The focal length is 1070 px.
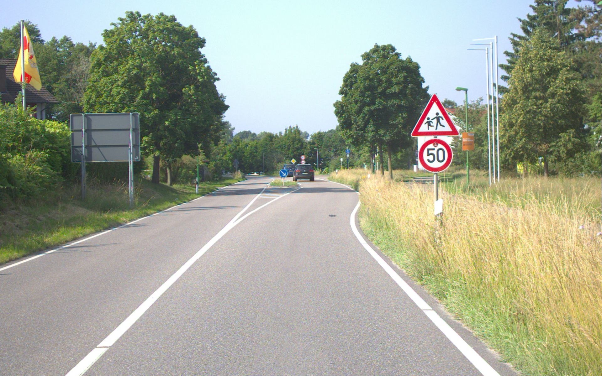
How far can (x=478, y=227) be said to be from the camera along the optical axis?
1379 cm

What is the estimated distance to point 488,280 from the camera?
35.8ft

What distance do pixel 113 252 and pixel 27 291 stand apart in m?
5.86

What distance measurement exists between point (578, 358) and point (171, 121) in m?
55.2

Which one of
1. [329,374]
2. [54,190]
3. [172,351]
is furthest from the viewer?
[54,190]

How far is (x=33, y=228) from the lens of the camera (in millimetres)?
25648

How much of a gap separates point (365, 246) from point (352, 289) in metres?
6.77

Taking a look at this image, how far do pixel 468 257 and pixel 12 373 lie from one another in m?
5.80

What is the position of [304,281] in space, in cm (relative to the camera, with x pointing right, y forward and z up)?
(7, 1419, -128)

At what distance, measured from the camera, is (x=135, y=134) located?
3946cm

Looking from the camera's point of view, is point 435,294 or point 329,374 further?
point 435,294

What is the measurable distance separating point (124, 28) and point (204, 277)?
50.2 m

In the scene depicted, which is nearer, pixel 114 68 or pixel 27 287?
pixel 27 287

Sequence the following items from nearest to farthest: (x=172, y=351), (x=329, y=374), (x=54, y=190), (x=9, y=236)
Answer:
(x=329, y=374), (x=172, y=351), (x=9, y=236), (x=54, y=190)

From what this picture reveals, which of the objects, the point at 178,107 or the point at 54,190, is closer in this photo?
the point at 54,190

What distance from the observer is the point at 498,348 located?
8923mm

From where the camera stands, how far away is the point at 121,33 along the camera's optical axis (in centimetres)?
6403

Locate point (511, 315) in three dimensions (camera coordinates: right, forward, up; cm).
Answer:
(185, 934, -113)

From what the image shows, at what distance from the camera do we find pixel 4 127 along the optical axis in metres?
28.6

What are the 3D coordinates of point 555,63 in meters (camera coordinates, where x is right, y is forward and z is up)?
(14.02, 58.73, 6.56)

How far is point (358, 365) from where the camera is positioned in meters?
8.26

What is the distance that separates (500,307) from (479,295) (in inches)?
30.6

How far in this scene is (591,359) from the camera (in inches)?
267
